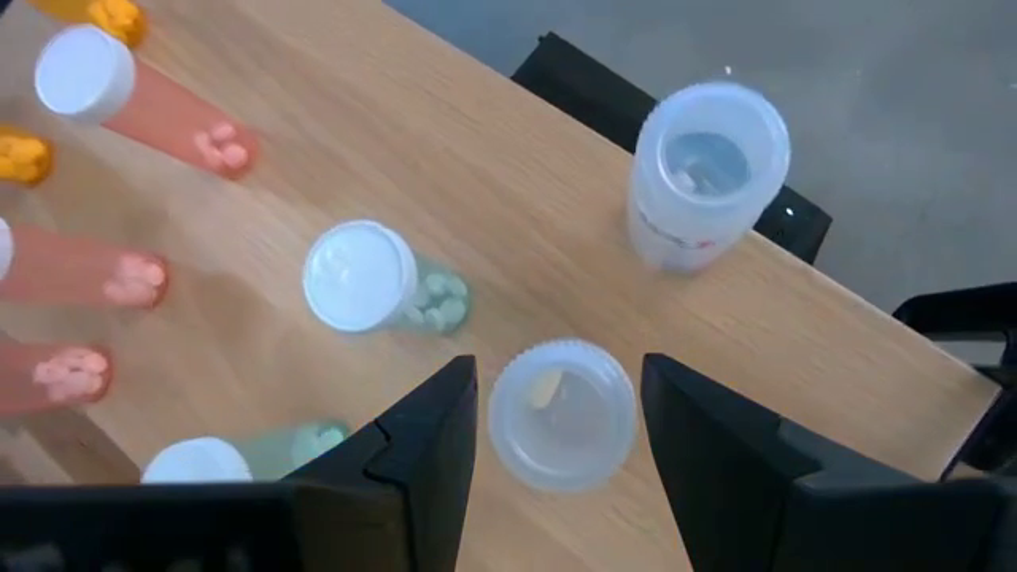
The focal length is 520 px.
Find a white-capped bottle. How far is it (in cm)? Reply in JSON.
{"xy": [711, 161], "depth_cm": 11.2}
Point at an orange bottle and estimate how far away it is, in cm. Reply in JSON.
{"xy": [75, 270], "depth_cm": 16.5}
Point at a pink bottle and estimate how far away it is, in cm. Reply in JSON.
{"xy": [100, 88], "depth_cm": 14.0}
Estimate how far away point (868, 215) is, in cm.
106.8
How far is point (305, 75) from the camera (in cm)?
19.8
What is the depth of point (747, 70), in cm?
114.4
